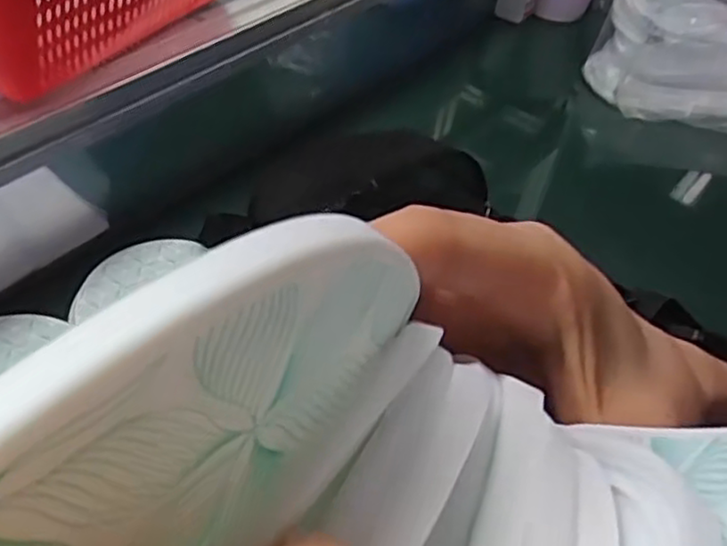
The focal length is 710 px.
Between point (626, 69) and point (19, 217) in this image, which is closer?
point (19, 217)

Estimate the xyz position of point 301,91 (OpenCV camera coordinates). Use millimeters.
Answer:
(-104, -299, 1148)

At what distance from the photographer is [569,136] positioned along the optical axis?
140.5 cm

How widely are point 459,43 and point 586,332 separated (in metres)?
1.194

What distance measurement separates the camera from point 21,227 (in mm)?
781

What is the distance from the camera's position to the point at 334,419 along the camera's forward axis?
10.6 cm

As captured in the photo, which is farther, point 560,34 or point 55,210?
point 560,34

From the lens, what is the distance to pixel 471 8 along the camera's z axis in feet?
4.027

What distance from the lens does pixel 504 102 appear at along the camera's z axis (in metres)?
1.562

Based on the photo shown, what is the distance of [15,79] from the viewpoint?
43.9 cm

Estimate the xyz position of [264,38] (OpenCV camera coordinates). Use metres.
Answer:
(-0.087, -0.203, 0.599)

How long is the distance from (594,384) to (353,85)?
1.083 meters

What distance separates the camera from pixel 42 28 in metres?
0.418

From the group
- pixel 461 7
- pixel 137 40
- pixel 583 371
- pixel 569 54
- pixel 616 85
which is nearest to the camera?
pixel 583 371

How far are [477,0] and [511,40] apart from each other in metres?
0.122

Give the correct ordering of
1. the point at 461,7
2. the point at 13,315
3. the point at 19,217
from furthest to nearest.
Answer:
the point at 461,7 → the point at 19,217 → the point at 13,315

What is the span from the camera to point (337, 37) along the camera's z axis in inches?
41.54

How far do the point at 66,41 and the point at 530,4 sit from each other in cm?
100.4

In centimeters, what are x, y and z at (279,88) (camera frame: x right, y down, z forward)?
(-13.8, -29.8, 112.2)

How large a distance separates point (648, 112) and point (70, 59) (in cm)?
89.3

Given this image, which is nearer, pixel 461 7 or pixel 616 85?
pixel 616 85

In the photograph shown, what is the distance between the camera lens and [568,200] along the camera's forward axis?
4.876 ft

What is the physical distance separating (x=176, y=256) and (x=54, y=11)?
1.296ft
